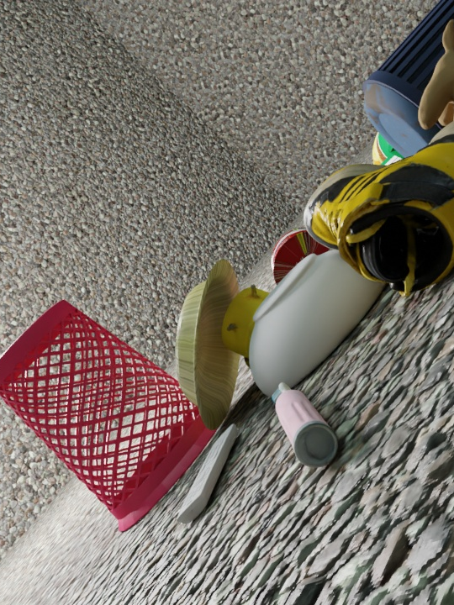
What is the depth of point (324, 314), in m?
0.710
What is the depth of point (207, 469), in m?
0.667
